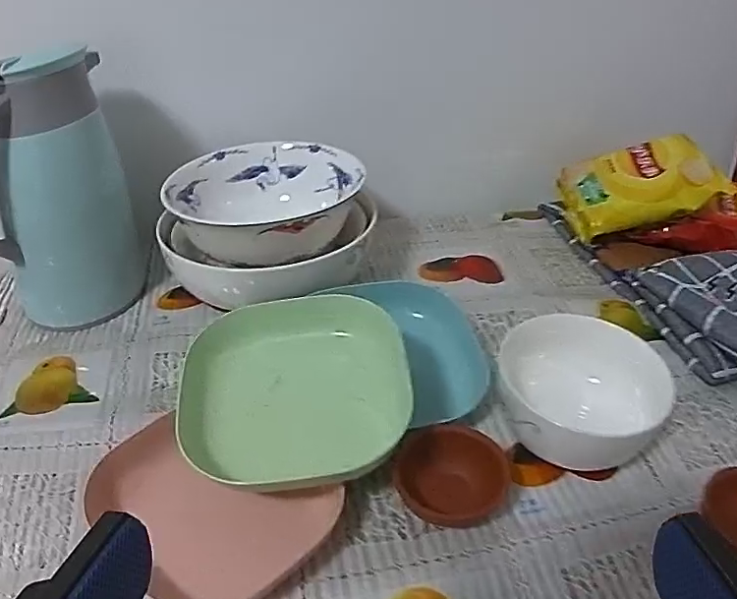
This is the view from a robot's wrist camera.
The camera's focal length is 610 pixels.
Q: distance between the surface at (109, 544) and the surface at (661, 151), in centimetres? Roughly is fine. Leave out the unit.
64

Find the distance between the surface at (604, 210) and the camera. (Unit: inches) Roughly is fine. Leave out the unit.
23

